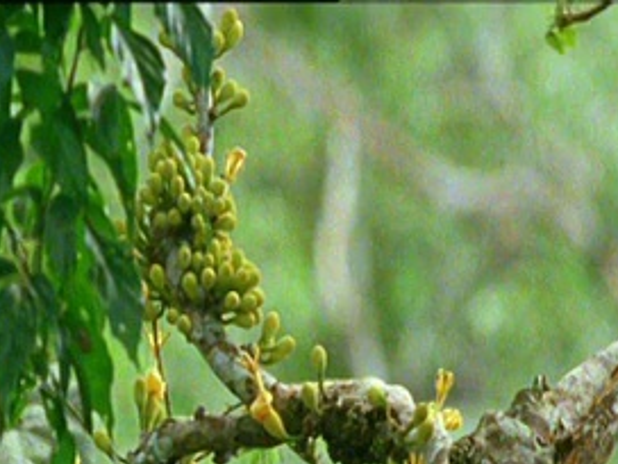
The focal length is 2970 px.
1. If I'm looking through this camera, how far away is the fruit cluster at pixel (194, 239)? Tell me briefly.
That's 7.2 feet.
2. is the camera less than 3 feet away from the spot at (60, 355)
nope
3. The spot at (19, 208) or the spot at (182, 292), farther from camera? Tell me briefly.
Probably the spot at (182, 292).
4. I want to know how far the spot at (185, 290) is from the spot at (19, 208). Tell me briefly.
My estimate is 1.8 feet.
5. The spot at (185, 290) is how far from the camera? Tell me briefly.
The spot at (185, 290) sits about 7.2 feet away.
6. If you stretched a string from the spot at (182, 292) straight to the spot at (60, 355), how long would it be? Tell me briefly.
It comes to 1.9 feet.
